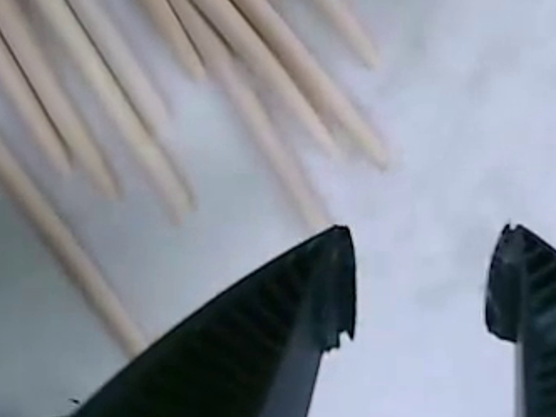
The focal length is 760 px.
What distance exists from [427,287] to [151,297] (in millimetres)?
60

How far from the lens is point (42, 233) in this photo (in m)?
0.161

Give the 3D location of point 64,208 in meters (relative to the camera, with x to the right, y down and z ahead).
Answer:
(-0.043, 0.000, 0.160)

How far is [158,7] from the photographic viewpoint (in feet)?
0.471

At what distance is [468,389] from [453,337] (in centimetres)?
1.4

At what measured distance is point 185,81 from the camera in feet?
0.496

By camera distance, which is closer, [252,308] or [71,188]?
[252,308]

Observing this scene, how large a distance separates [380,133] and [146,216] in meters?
0.051

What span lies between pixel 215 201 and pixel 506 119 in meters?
0.064

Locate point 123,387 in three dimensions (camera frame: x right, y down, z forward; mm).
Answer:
(-19, 22, 99)

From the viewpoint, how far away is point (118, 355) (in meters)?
0.175

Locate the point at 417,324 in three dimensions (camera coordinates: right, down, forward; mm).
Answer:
(31, 26, 172)

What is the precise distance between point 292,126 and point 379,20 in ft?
0.091

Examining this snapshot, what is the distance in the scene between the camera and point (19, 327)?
17.2 cm

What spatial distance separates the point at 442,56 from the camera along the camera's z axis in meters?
0.151

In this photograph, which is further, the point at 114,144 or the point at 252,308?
the point at 114,144

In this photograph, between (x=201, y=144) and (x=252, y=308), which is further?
(x=201, y=144)

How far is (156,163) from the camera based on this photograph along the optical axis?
0.509ft

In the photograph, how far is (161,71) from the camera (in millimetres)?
150

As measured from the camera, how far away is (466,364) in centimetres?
17.7

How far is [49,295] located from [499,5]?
0.366 ft
